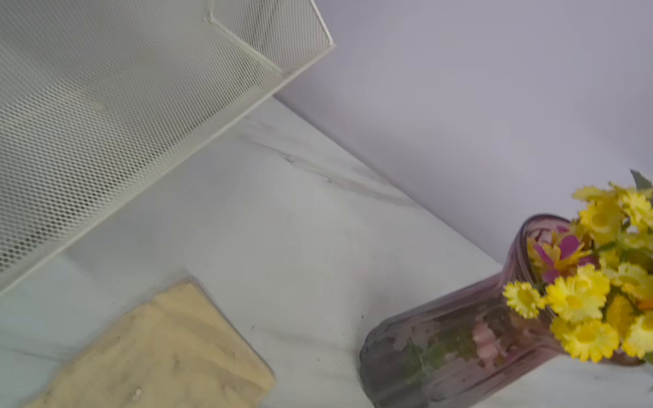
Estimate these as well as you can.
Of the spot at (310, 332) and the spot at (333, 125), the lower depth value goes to the spot at (310, 332).
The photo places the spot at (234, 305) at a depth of 14.4 inches.
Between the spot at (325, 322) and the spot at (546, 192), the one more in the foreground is the spot at (325, 322).
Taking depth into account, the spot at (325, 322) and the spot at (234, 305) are 3.9 inches apart.
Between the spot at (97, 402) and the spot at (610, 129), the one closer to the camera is the spot at (97, 402).
